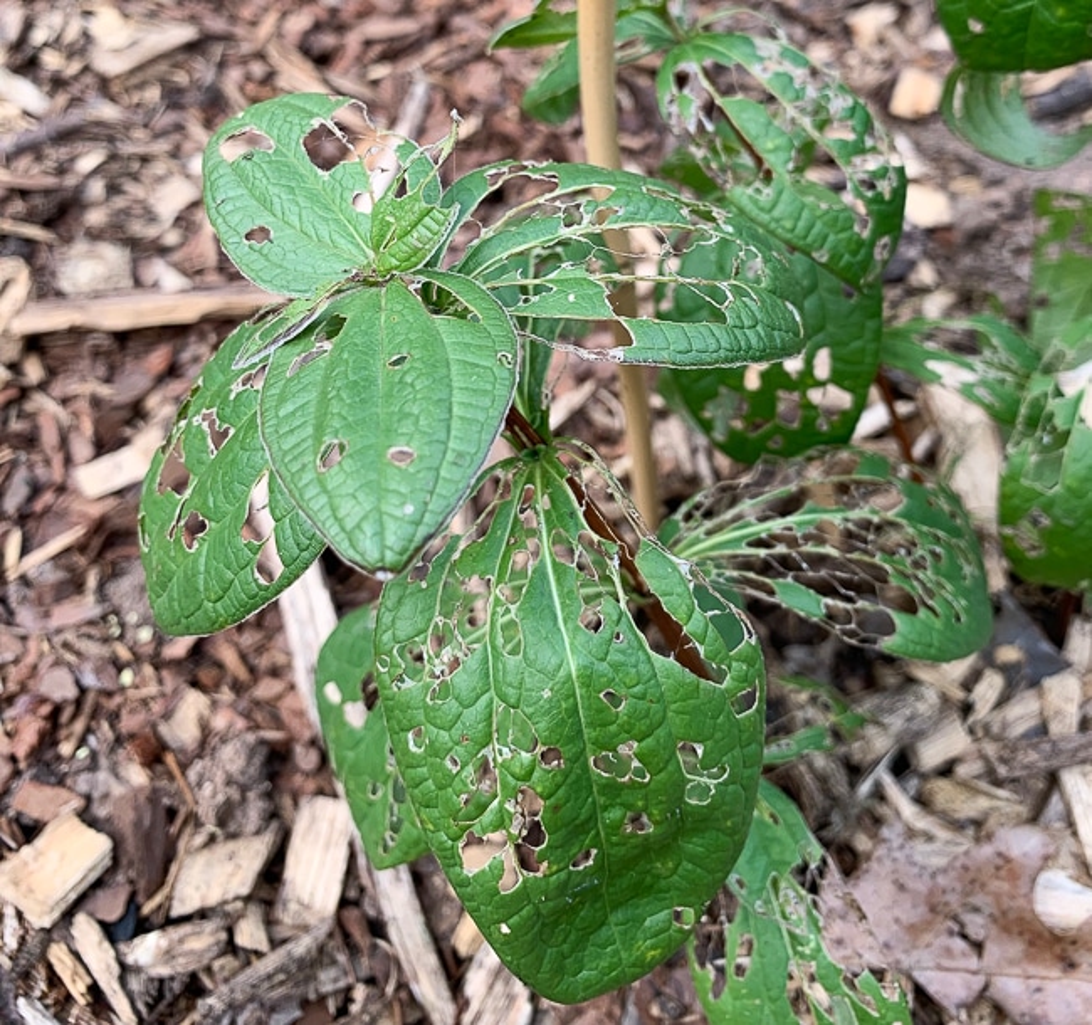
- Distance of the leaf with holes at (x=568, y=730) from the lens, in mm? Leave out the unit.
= 343
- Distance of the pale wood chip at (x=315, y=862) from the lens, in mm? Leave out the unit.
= 465
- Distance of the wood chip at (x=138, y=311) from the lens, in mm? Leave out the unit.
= 554
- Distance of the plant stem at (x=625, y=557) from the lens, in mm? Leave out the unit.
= 375
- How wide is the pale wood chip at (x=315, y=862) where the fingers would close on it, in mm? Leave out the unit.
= 18
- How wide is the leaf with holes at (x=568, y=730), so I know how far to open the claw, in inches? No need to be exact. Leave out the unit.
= 3
